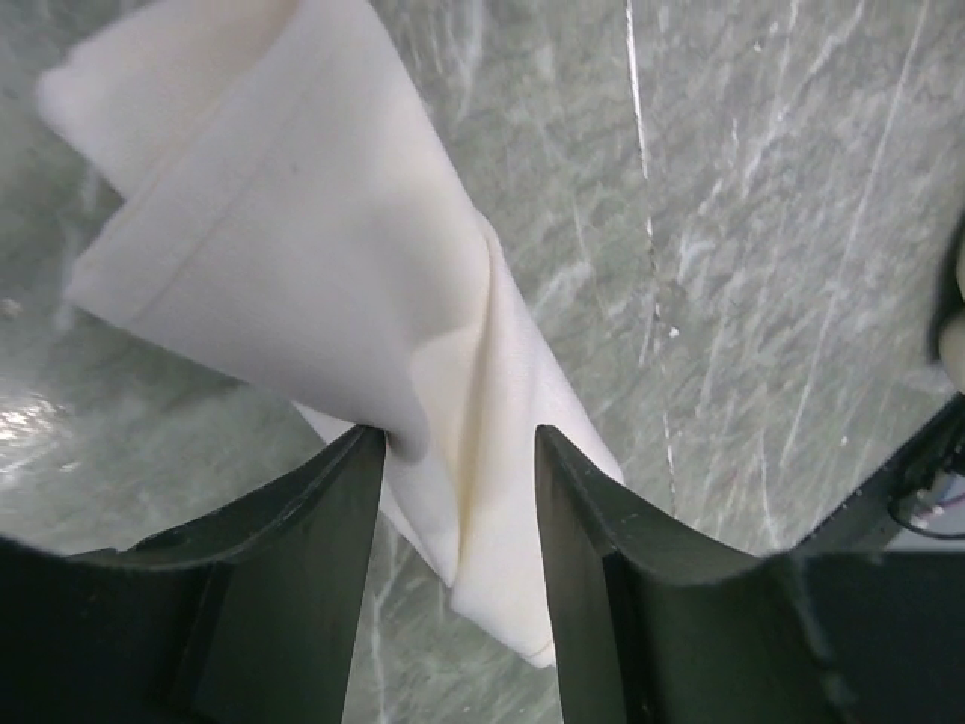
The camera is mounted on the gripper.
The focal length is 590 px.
[request] How big is the gap between the gripper tips and the cloth near (229, 98)?
[reply] ~9.4 cm
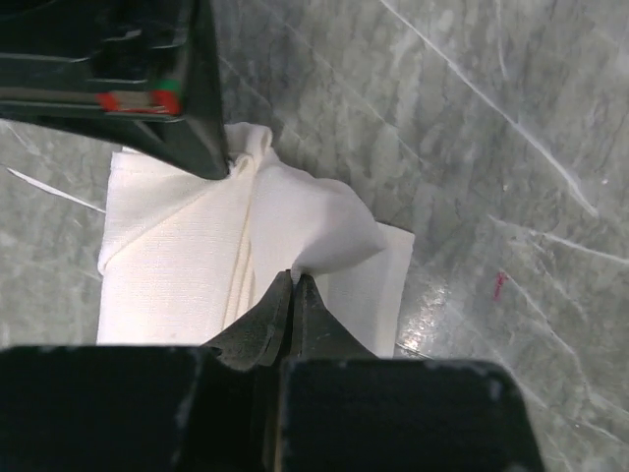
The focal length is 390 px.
[request] How big is the gap between the gripper tips and the cloth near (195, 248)?
[reply] ~7.0 cm
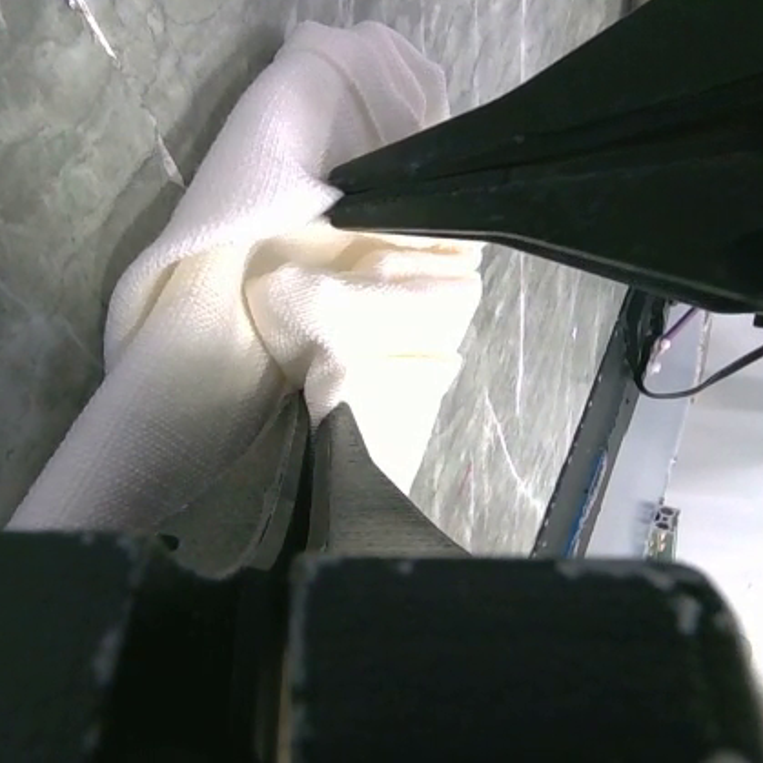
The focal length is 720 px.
[request] How big is the gap between the gripper tips and the cloth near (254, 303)?
[reply] ~3.2 cm
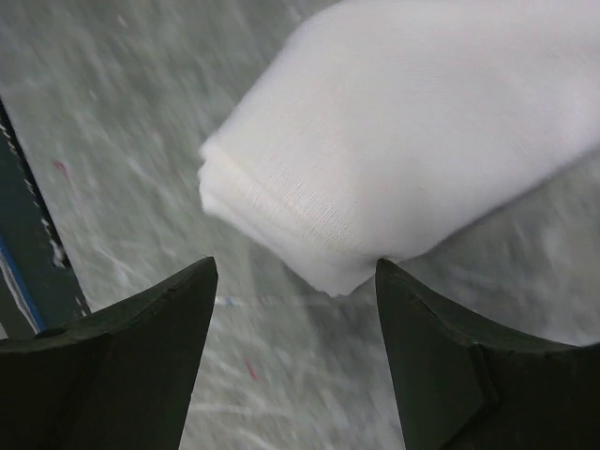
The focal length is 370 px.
[request] How big is the gap between the gripper tips and the cloth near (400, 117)?
[reply] ~7.0 cm
